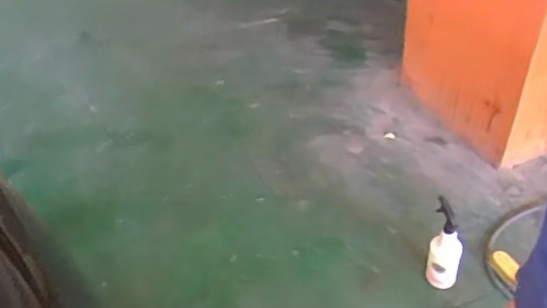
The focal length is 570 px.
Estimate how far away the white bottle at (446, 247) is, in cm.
161.7
